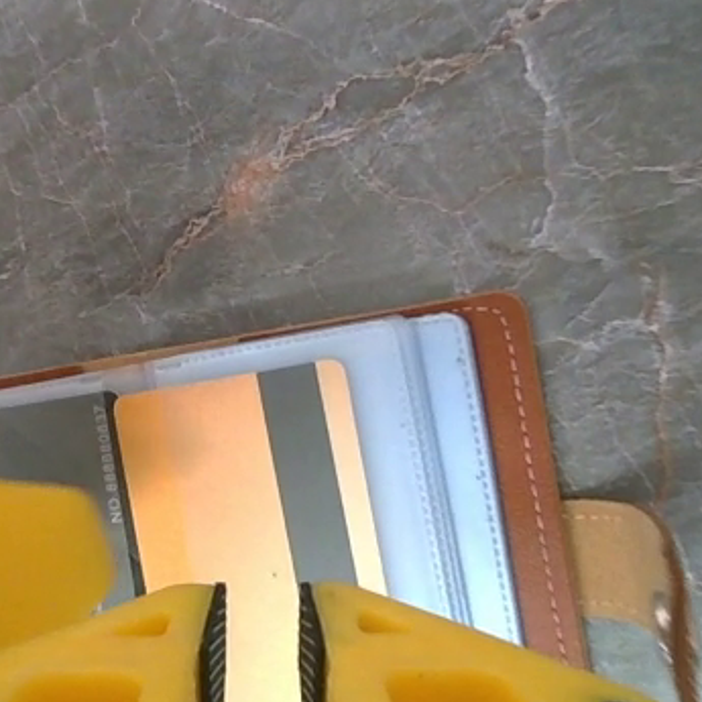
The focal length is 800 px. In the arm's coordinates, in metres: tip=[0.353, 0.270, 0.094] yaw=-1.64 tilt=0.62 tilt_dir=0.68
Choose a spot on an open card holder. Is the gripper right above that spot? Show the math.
Open card holder: pixel (519, 448)
Spot straight below the gripper: (407, 503)
Gap right in the image ≈ 0.018 m
Gap up in the image ≈ 0.009 m
Image right, in the arm's axes = (cos(yaw), sin(yaw)) = (cos(-1.64), sin(-1.64)) = (-0.069, -0.998)
Image up, in the arm's axes = (-sin(yaw), cos(yaw)) = (0.998, -0.069)
Move = gap right * image right + gap up * image up = 0.018 * (-0.069, -0.998) + 0.009 * (0.998, -0.069) = (0.008, -0.019) m
Goal = tip + move = (0.353, 0.270) + (0.008, -0.019) = (0.361, 0.251) m
Length of the move = sqrt(0.008^2 + (-0.019)^2) = 0.021 m
Lined up (within 0.02 m)? 0.021 >= 0.02, so no
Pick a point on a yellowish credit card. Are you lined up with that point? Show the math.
Yellowish credit card: pixel (245, 466)
Spot straight below the gripper: (407, 503)
Gap right in the image ≈ -0.034 m
Gap up in the image ≈ 0.004 m
Image right, in the arm's axes = (cos(yaw), sin(yaw)) = (cos(-1.64), sin(-1.64)) = (-0.069, -0.998)
Image up, in the arm's axes = (-sin(yaw), cos(yaw)) = (0.998, -0.069)
Move = gap right * image right + gap up * image up = -0.034 * (-0.069, -0.998) + 0.004 * (0.998, -0.069) = (0.006, 0.034) m
Goal = tip + move = (0.353, 0.270) + (0.006, 0.034) = (0.359, 0.304) m
Length of the move = sqrt(0.006^2 + 0.034^2) = 0.035 m
Lined up (within 0.02 m)? 0.035 >= 0.02, so no
